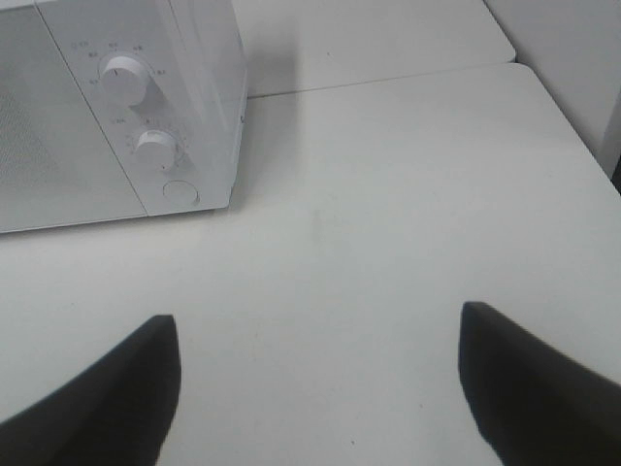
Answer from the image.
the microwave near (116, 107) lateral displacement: Left: 174 millimeters.
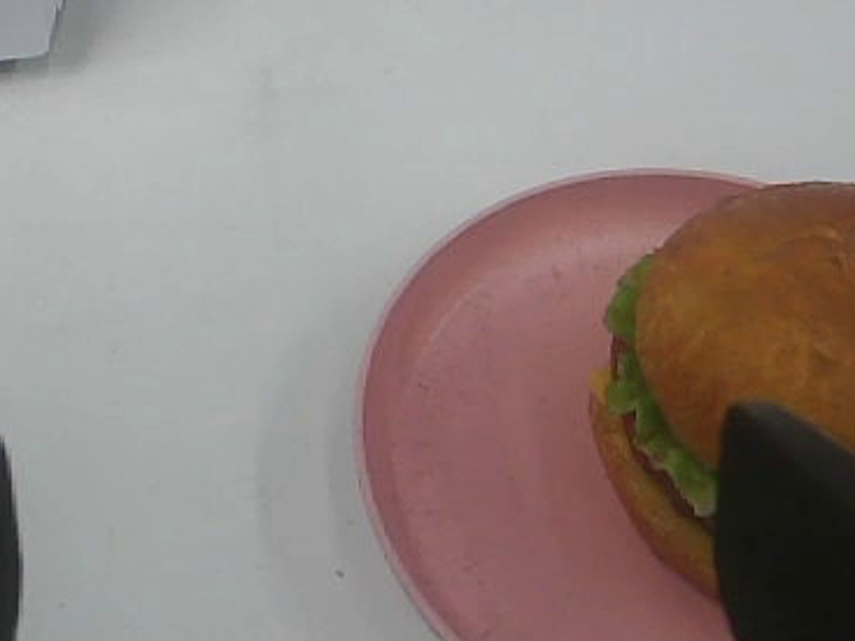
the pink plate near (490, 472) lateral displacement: Right: 47 millimeters.
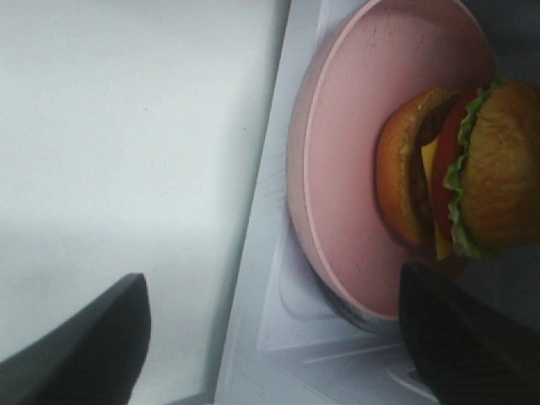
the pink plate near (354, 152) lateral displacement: Right: 55 millimeters.
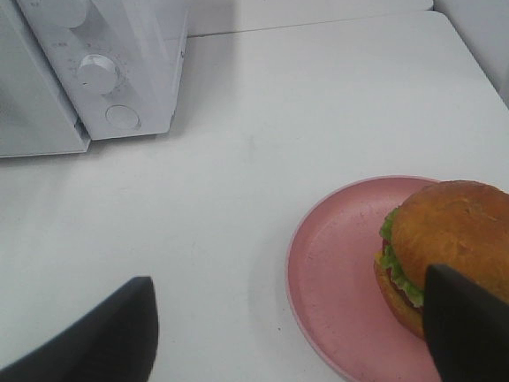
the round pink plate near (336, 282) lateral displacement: Right: 47 millimeters.
